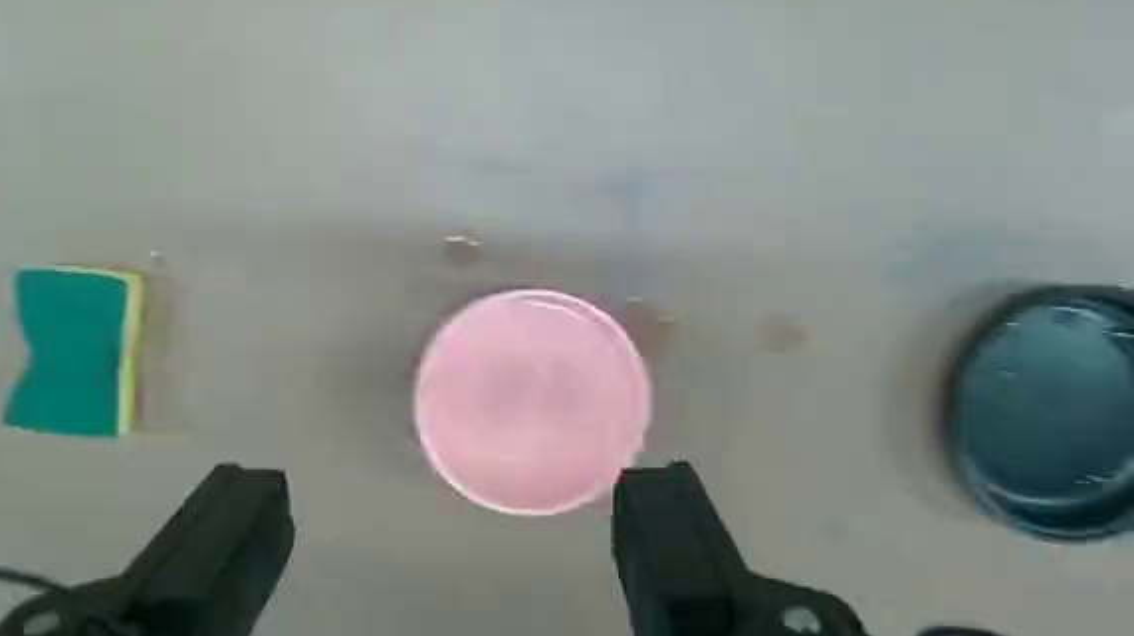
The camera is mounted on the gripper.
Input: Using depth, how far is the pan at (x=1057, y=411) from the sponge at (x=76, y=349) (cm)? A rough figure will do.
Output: 63cm
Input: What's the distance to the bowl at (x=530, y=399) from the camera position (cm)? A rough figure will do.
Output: 48cm
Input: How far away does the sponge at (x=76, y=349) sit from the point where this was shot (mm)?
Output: 473mm
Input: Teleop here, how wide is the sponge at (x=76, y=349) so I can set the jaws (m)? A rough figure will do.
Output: 0.07m
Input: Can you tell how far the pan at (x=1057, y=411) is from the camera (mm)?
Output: 497mm
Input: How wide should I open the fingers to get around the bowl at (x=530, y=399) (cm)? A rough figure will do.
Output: 14cm
